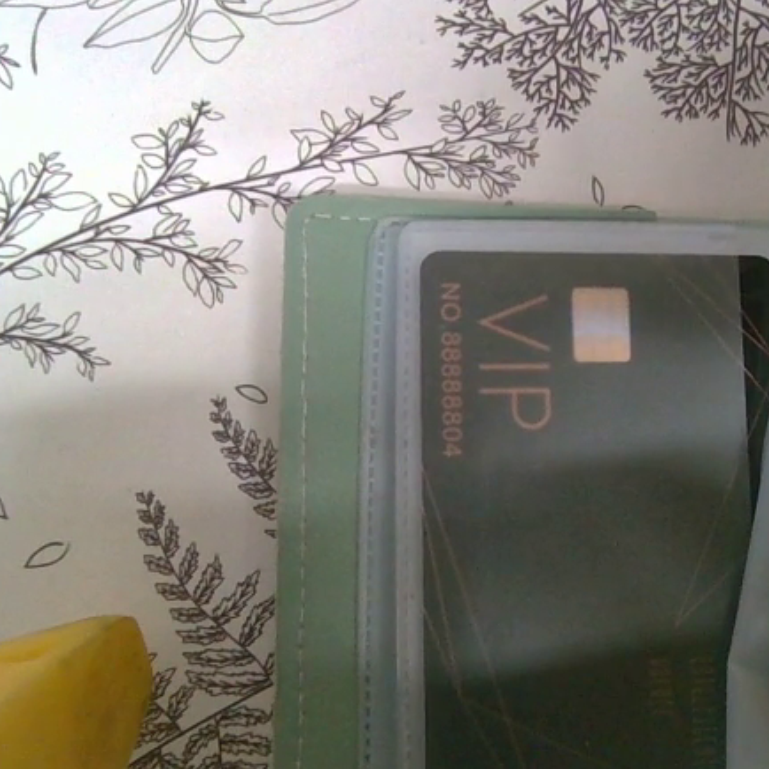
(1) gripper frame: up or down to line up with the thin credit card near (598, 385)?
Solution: up
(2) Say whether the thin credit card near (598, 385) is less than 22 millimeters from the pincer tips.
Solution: nope
